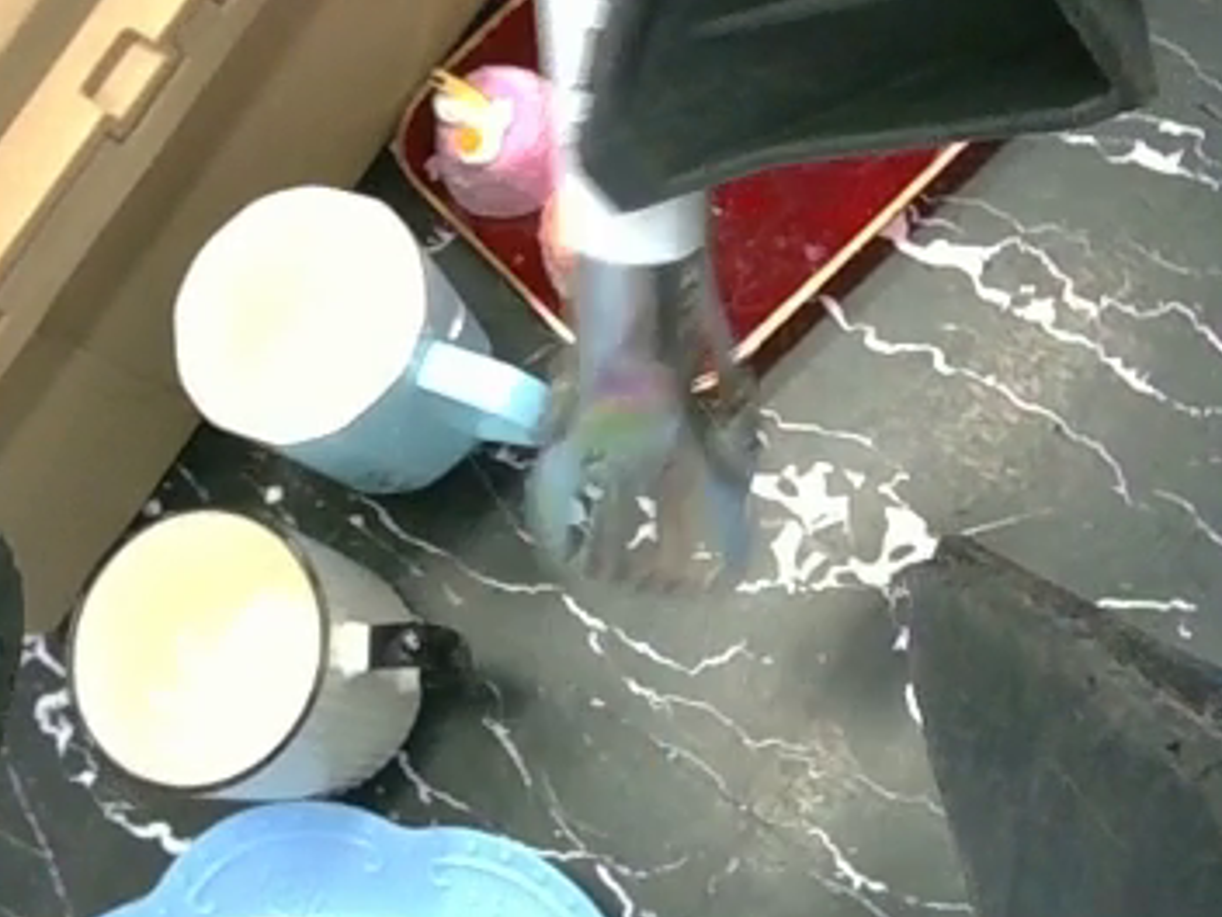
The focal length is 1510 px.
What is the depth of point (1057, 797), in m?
0.11
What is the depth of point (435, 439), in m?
0.49
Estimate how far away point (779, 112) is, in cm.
19.0
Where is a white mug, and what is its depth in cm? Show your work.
Pixel: (248, 644)
Opposite edges: (85, 600), (404, 737)
Apparent size = √((404 - 85)² + (737 - 600)²) = 347 px
Physical size ≈ 11.4 cm
Depth = focal length · physical size / apparent size = 1510 · 11.4 / 347 = 49.6 cm
